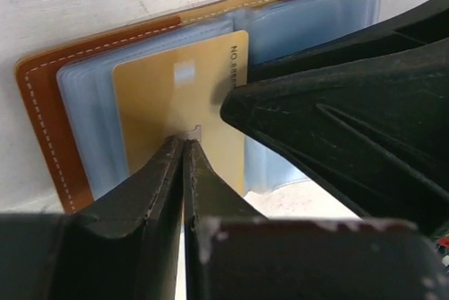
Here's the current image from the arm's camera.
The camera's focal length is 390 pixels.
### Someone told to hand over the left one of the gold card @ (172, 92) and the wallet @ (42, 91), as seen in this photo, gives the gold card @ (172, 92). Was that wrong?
Yes.

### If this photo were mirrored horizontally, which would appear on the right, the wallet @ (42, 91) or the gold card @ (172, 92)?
The wallet.

